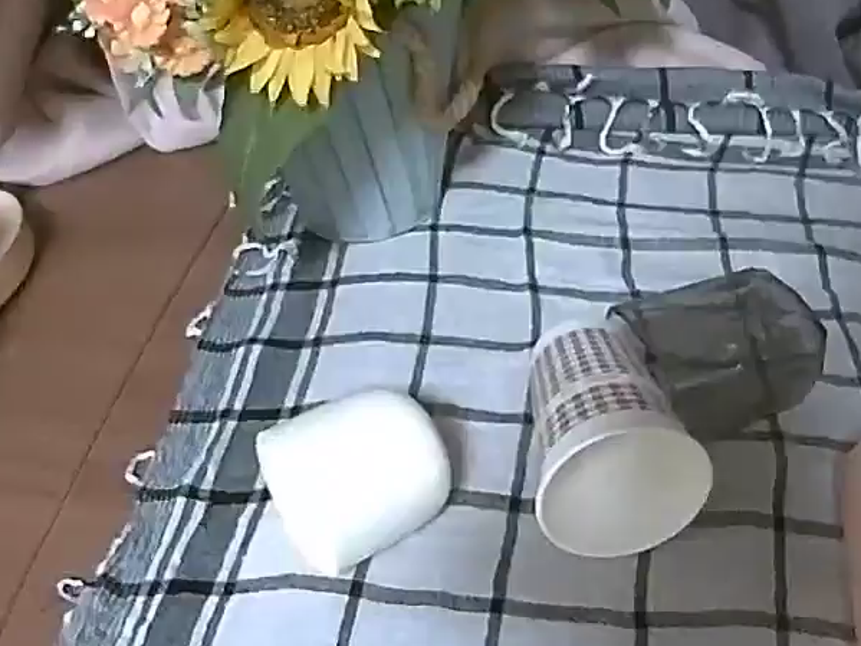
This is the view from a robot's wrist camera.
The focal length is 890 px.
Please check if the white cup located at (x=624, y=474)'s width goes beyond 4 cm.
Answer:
yes
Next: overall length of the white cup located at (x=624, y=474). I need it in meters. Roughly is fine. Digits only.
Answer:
0.10
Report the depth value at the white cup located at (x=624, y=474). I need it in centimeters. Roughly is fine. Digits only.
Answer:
36
